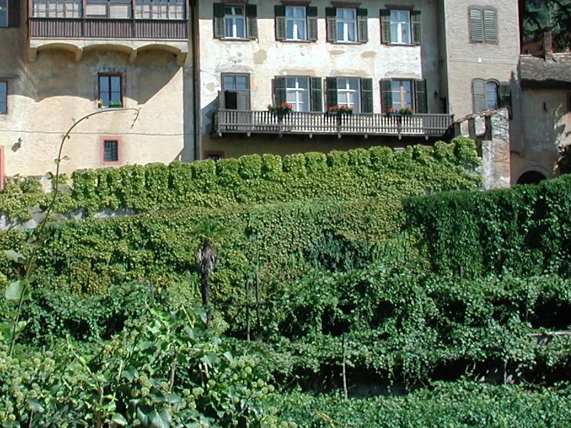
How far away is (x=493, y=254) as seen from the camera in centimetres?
3259

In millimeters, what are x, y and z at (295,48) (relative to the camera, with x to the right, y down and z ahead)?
(352, -5915, 39512)

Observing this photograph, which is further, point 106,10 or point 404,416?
point 106,10

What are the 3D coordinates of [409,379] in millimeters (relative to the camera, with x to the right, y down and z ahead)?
(2855, 3854, 26711)

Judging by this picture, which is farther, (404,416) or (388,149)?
(388,149)

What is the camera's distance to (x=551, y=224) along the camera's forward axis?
107ft

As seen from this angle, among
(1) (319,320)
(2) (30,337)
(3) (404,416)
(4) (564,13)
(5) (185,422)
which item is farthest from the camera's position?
(4) (564,13)

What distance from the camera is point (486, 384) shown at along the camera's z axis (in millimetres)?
26074

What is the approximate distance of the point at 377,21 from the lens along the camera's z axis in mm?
40519

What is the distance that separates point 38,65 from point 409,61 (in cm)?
1345

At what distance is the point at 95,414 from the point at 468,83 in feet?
116

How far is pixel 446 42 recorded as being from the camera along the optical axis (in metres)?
40.6

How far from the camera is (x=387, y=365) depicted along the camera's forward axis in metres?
26.7

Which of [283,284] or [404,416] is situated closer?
[404,416]

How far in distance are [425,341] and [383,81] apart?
49.6ft

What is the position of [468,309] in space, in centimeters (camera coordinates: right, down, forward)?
(454, 236, 2859)

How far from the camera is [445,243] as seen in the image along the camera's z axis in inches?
1286

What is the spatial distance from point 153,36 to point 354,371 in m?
15.8

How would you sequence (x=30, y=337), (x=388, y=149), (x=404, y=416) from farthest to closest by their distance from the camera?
1. (x=388, y=149)
2. (x=404, y=416)
3. (x=30, y=337)

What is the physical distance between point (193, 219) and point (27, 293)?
23561 mm

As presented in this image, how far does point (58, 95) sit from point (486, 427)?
22.0 meters

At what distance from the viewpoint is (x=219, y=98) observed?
38.6 meters

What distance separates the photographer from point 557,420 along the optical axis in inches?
816
